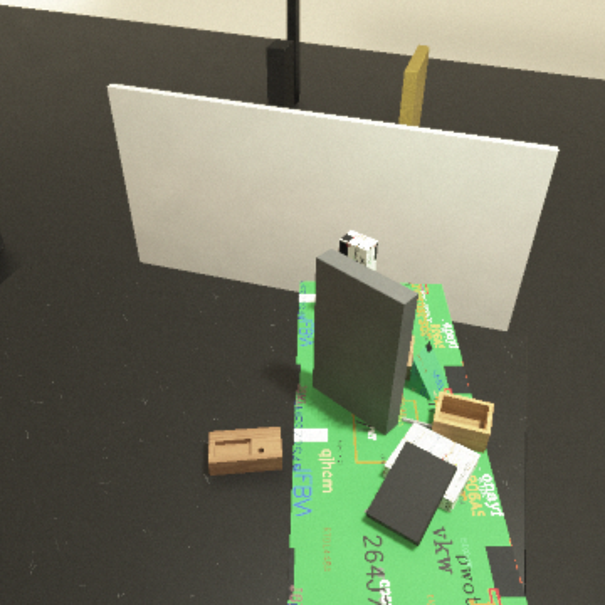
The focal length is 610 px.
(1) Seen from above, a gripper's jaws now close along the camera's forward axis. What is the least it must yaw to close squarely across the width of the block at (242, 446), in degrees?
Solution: 5°
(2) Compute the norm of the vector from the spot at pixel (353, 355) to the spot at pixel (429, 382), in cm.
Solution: 16.6 cm
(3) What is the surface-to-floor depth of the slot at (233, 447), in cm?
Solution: 0.9 cm
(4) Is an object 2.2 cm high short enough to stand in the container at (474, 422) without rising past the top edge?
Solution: yes
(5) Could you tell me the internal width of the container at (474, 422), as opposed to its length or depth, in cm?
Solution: 4.8 cm
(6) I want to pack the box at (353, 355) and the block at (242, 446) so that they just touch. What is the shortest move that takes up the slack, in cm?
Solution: 10.8 cm
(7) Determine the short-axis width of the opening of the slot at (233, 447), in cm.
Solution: 2.7 cm
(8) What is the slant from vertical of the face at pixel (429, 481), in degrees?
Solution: 70°
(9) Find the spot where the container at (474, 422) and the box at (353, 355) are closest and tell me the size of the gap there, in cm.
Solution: 5.1 cm
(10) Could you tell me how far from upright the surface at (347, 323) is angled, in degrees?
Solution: 0°
